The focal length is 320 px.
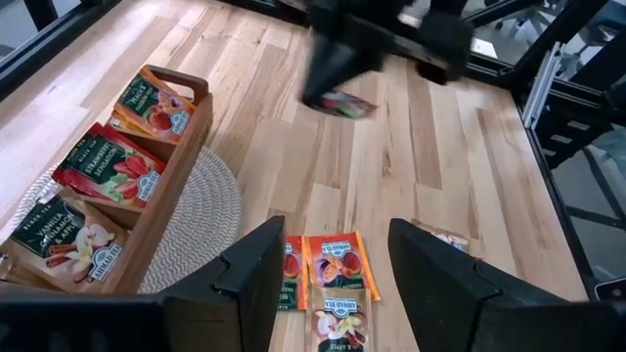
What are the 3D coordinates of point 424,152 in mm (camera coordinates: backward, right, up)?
(-467, 161, 39)

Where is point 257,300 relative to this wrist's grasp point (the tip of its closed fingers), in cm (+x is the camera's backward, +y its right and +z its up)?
(4.0, -2.3, -0.8)

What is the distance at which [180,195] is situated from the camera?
328mm

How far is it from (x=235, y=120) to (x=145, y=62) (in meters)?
0.16

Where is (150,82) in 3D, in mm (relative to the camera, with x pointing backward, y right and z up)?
(-327, -171, 100)

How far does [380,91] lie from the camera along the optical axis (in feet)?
1.73

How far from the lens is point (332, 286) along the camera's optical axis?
0.31m

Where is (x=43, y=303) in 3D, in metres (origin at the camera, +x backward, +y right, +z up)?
(-0.034, -0.030, -0.014)

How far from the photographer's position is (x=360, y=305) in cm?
30.9

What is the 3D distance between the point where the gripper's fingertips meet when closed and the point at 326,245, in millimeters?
233

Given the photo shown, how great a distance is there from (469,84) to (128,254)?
62.7 centimetres

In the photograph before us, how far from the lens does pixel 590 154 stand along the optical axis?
211.9cm

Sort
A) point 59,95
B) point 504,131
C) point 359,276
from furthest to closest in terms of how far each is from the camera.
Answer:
1. point 504,131
2. point 59,95
3. point 359,276

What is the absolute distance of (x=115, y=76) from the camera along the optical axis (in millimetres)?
411

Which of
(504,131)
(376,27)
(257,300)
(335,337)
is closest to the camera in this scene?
(257,300)

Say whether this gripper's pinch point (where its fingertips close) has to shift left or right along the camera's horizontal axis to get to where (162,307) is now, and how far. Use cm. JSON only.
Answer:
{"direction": "left", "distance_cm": 2.7}

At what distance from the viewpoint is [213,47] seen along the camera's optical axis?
494 mm

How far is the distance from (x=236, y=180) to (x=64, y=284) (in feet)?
0.60

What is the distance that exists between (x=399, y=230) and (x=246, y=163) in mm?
305

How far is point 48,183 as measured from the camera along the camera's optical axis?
0.988 feet

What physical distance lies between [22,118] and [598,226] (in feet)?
7.90

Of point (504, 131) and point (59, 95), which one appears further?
point (504, 131)

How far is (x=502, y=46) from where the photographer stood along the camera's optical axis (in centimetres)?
253.0

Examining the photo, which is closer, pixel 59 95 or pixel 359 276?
pixel 359 276

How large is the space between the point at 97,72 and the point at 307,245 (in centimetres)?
35.3

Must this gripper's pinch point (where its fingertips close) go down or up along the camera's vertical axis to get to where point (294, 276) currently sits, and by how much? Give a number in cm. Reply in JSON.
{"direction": "down", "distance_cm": 7.7}
